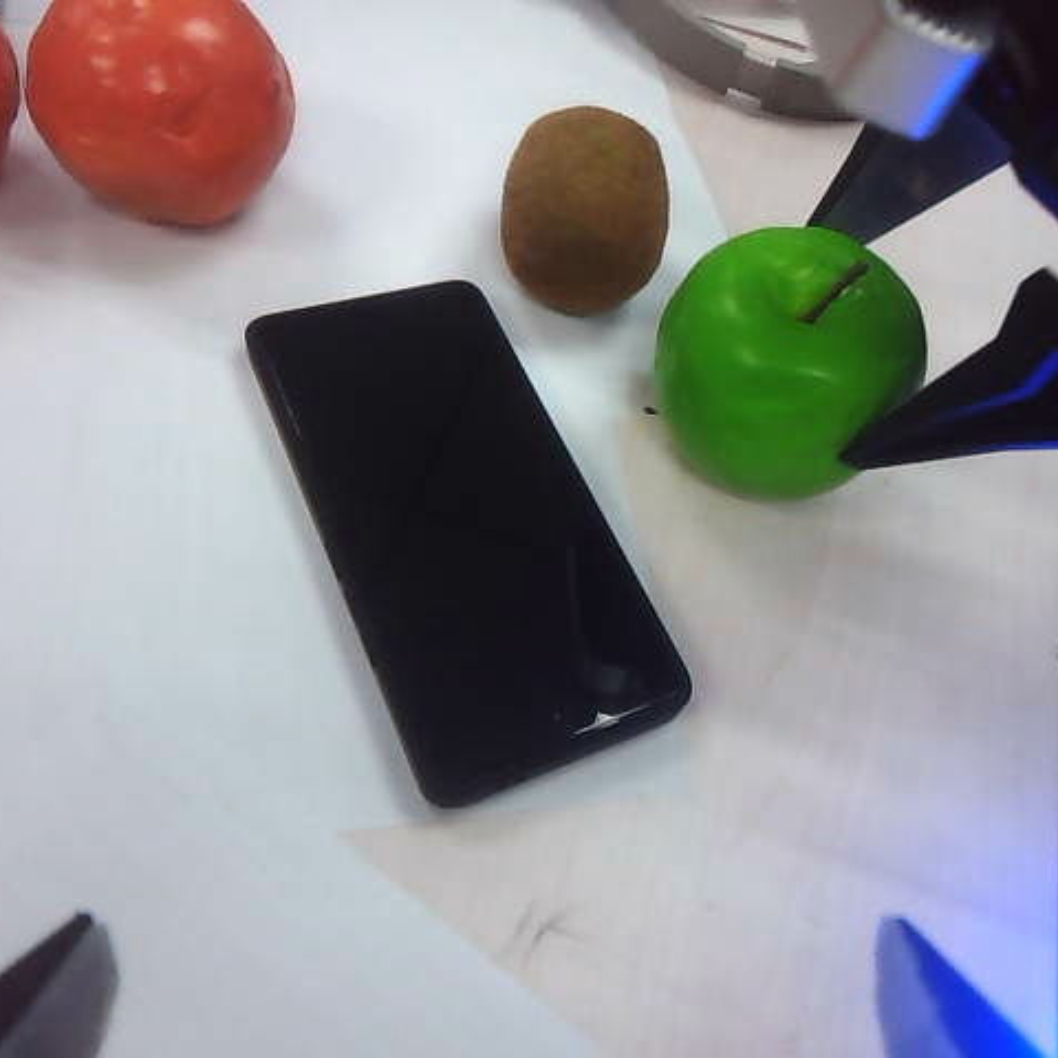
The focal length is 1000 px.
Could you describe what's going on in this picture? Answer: Several items, including a black smartphone, a kiwi, a green apple and a red tomato-like object, are laid out on a pale surface partly covered with white sheets. Dark gripper tips show at the bottom corners, and another dark gripper-like device reaches in from the right, by the apple.
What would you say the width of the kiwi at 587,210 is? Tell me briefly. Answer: Roughly 56 mm.
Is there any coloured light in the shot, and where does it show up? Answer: Yes, a blue glow along the right side
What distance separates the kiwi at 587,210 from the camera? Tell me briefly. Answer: Maybe 320 mm.
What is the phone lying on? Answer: White sheets on a pale surface
